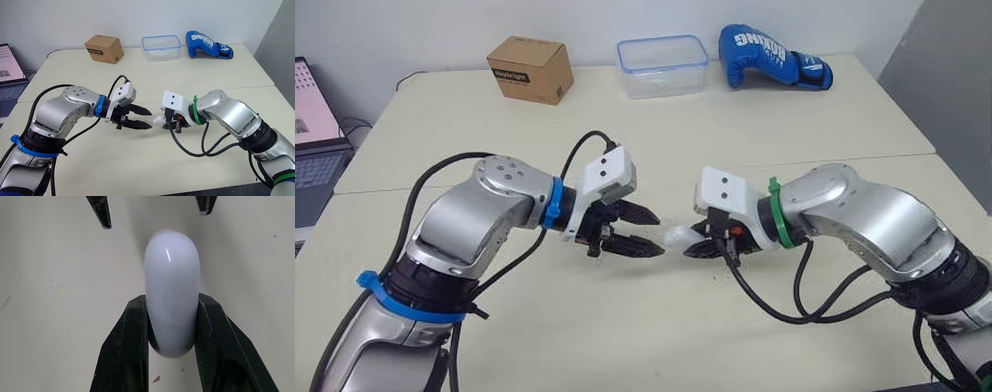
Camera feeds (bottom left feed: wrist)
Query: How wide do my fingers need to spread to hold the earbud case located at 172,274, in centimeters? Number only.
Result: 2.0
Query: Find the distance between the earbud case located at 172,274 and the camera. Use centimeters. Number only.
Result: 6.9
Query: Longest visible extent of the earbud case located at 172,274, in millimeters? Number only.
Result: 50
